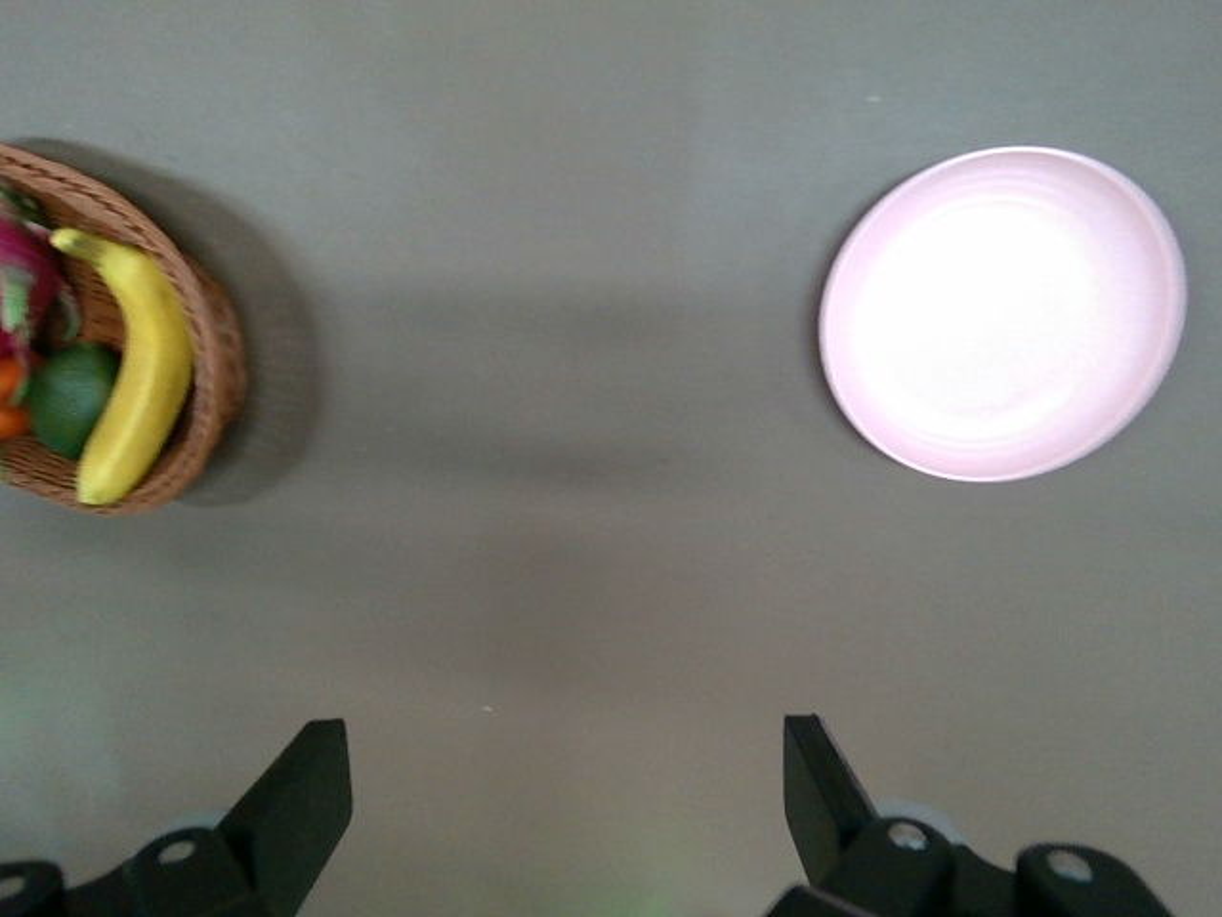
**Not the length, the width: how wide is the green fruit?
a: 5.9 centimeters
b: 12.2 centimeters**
a

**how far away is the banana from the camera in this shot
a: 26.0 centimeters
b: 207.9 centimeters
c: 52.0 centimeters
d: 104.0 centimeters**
c

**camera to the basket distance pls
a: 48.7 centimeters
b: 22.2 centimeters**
a

